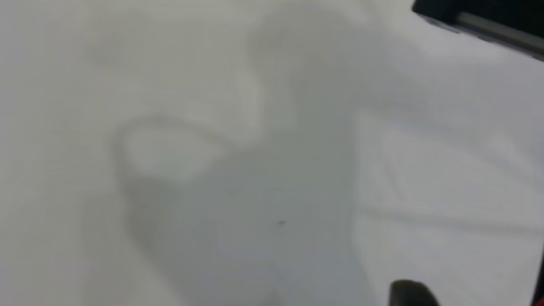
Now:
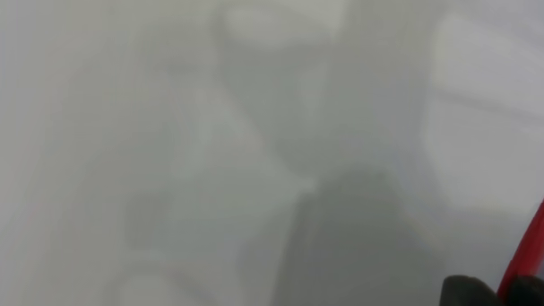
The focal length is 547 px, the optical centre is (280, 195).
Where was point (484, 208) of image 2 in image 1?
[371, 269]
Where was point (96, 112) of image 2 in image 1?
out of view
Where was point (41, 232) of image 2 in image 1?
out of view
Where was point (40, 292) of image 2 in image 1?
out of view
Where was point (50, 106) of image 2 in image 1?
out of view
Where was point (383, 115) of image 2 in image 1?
[271, 168]
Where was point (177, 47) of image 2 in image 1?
[37, 86]
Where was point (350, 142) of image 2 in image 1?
[234, 196]
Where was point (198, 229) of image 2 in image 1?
[46, 297]
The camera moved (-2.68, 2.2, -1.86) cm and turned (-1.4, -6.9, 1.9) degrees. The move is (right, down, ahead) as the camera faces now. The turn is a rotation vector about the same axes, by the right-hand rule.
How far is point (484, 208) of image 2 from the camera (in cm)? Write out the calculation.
Match in image 1: (371, 269)
Lens distortion: small
With the camera's turn undone = (371, 269) rotated by (1.4, 6.9, -1.9) degrees = (442, 253)
Disparity in y = 253 - 208 = 45 px
Pixels from centre = 253 - 195 = 58 px
Depth = (focal length · move down - pixels from centre · move ahead) / disparity = (547 · 2.2 - 58 · (-1.86)) / 45 = (1203.4 - (-107.88)) / 45 = 1311.28 / 45 = 29.1 cm
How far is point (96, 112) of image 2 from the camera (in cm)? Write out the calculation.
Match in image 1: out of view, so can't triangulate
Depth by eye ≈ 24.6 cm
